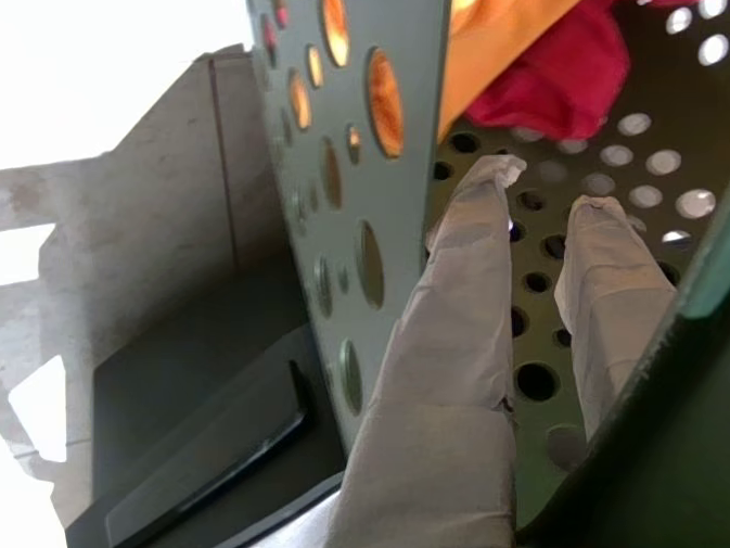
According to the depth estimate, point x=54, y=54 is 40.1cm from the camera.
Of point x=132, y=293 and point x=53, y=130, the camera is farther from point x=132, y=293.
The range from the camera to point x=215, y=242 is 51.2cm.
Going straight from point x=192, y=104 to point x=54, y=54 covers 7.7cm.
